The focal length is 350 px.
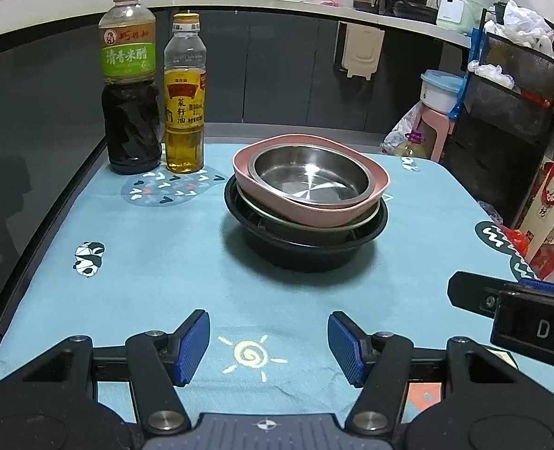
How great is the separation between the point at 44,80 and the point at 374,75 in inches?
64.88

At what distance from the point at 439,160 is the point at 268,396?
134.0cm

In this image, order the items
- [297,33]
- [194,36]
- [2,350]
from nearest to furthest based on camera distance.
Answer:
[2,350] < [194,36] < [297,33]

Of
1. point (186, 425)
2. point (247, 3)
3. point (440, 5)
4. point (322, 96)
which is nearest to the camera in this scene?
point (186, 425)

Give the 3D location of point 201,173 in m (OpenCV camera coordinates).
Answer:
(-0.107, -0.074, 0.486)

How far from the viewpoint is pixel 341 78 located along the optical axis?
1.723m

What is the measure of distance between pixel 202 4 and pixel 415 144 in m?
1.177

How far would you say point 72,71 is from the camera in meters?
0.560

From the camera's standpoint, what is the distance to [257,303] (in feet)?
1.004

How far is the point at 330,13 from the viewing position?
1.495m

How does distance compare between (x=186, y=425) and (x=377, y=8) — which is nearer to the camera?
(x=186, y=425)

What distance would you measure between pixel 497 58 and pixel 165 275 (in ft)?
3.861

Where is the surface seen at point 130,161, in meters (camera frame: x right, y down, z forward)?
(-0.204, -0.090, 0.455)

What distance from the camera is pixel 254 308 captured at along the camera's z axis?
0.300 m

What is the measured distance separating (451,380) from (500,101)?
45.51 inches

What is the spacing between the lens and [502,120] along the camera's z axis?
92.9 centimetres

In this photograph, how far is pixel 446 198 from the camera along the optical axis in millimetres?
511

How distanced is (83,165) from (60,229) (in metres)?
0.390

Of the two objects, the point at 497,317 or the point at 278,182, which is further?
the point at 278,182

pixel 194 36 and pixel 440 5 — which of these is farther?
pixel 440 5

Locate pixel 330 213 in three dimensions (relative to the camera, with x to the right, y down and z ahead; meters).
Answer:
(0.044, -0.010, 0.287)

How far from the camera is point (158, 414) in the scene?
60 millimetres

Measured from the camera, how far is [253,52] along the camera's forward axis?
5.274 feet
